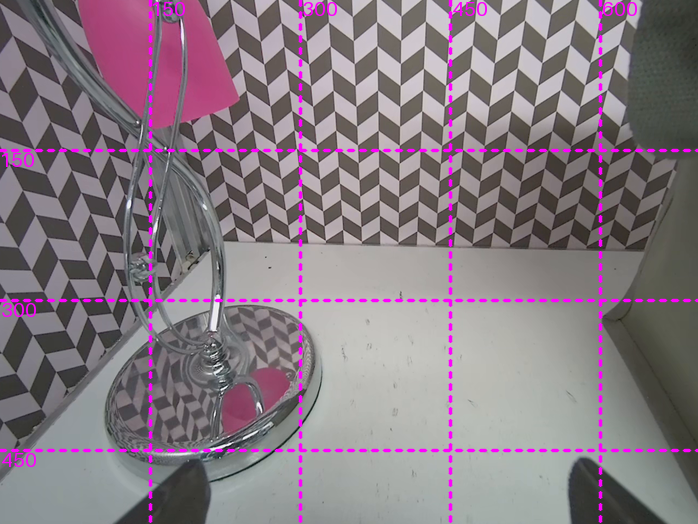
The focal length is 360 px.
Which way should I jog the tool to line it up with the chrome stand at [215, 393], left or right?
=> Left
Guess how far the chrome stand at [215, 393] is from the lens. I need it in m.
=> 0.278 meters
